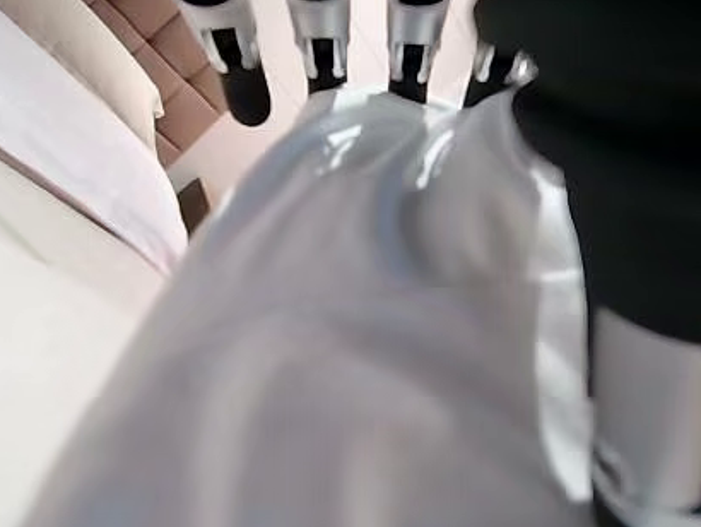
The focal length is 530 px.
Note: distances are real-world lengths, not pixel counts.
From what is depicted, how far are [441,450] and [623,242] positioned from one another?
0.238ft

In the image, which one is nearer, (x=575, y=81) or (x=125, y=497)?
(x=575, y=81)

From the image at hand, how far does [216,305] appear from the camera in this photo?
124mm

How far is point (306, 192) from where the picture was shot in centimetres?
12.7

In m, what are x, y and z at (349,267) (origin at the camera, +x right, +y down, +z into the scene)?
(0.000, 0.001, 0.131)

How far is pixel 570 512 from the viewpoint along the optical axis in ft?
0.490

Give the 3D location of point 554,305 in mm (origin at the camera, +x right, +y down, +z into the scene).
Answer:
(52, 11, 133)

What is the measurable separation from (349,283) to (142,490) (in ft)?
0.245

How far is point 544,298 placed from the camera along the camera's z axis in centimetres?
13.5

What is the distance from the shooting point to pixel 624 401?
0.082m

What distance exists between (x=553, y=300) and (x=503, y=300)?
0.041 feet

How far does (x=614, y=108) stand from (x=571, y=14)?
12 mm

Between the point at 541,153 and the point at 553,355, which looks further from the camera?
the point at 553,355

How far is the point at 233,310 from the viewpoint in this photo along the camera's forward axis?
12.5 centimetres

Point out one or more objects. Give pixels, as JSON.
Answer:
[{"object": "garment", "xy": [341, 413]}]

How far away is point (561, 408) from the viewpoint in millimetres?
124

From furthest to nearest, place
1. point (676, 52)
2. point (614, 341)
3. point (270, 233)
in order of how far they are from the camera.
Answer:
point (270, 233)
point (614, 341)
point (676, 52)

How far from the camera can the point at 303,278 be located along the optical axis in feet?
0.411
